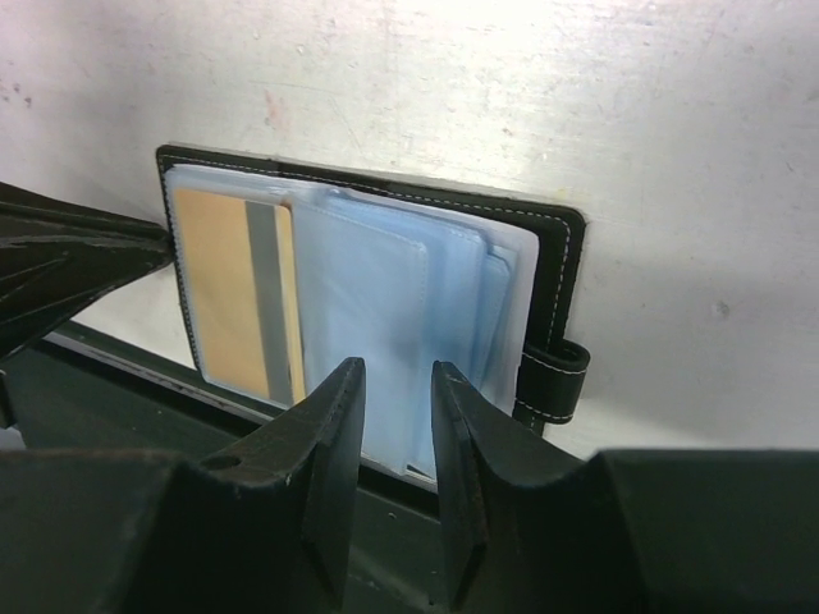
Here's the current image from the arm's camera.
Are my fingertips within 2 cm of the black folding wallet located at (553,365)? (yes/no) No
